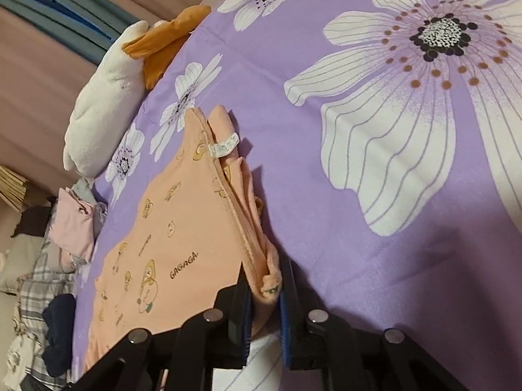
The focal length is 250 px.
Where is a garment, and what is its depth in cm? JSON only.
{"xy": [162, 238], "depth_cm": 19.3}
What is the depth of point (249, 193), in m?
0.14
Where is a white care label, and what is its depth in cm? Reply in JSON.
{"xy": [225, 144], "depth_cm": 17.7}
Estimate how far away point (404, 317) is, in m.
0.07
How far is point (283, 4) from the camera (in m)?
0.32
